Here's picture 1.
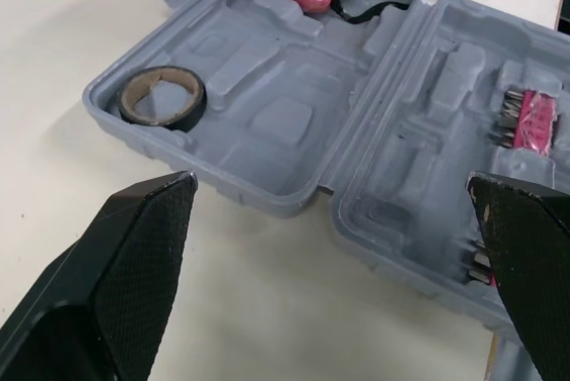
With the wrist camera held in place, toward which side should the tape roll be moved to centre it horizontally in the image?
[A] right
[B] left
A
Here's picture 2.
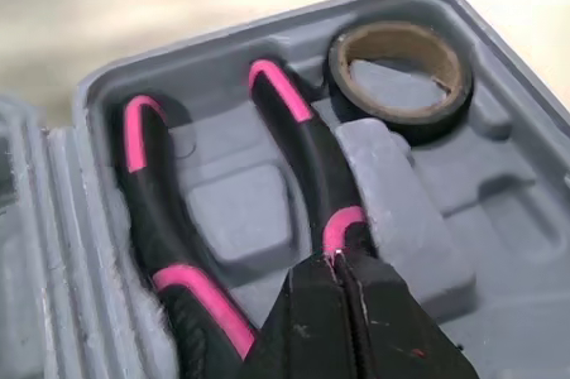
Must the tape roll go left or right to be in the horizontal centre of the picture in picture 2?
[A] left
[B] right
A
